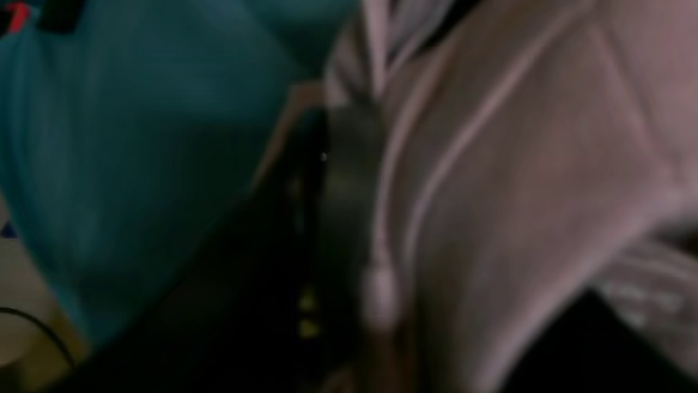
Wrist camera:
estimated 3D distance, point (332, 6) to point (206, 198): 9.4 cm
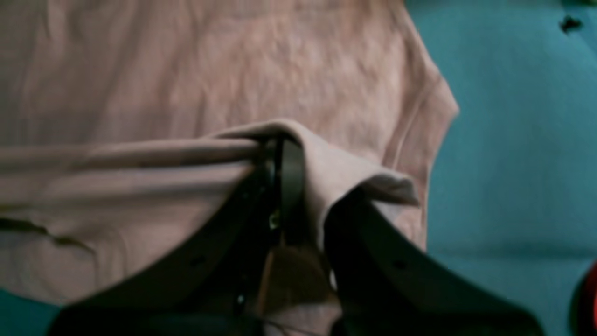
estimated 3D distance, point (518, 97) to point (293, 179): 14.9 cm
